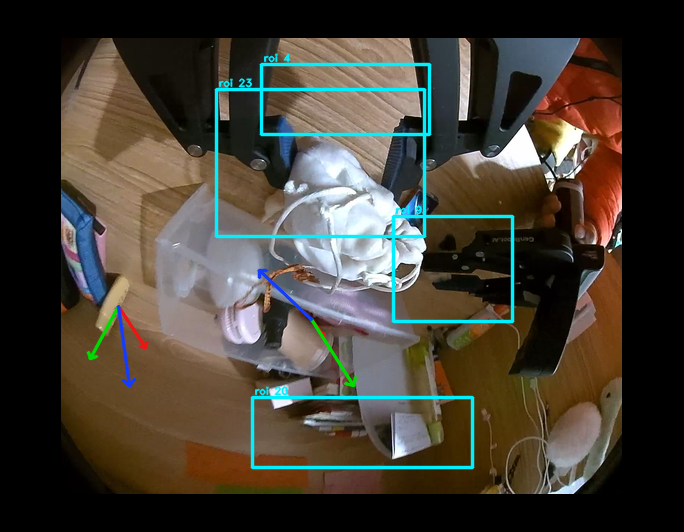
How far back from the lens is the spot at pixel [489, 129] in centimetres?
5.1 centimetres

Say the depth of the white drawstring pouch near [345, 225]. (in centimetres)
8.3 centimetres

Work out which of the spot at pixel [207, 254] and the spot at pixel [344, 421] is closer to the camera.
The spot at pixel [207, 254]

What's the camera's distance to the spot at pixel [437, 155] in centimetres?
6.9 centimetres

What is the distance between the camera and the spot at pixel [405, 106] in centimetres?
12.3 centimetres

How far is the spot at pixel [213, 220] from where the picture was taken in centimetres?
14.4 centimetres

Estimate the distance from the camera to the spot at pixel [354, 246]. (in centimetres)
8.9 centimetres

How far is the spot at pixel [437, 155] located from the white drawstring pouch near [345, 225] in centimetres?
4.5 centimetres

